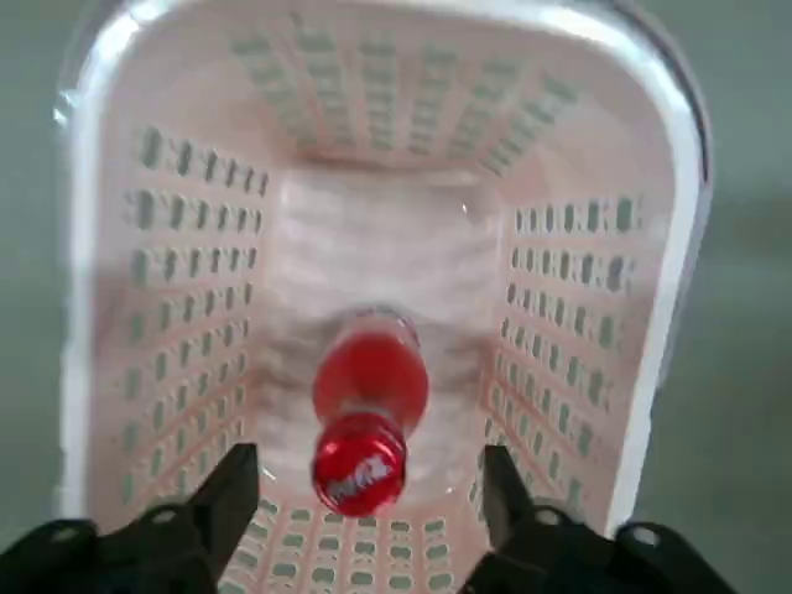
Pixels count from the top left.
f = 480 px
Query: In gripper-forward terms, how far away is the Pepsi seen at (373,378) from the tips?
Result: 1.3in.
